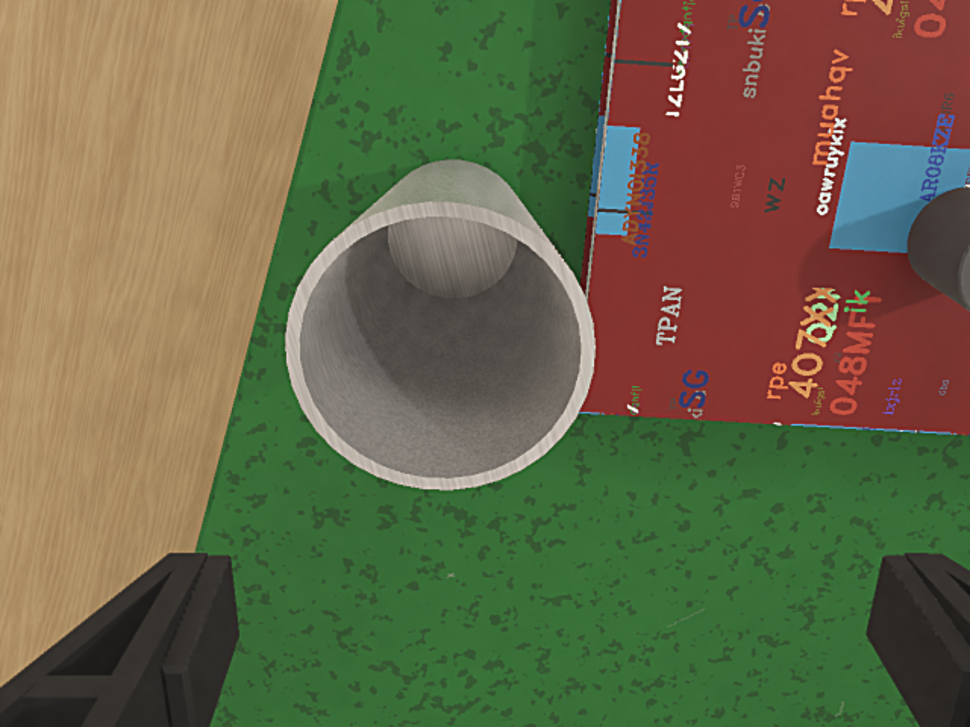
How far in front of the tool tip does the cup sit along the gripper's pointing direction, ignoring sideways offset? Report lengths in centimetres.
approx. 18.1 cm

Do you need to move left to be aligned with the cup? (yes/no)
yes

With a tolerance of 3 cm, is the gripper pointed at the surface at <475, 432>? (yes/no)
no

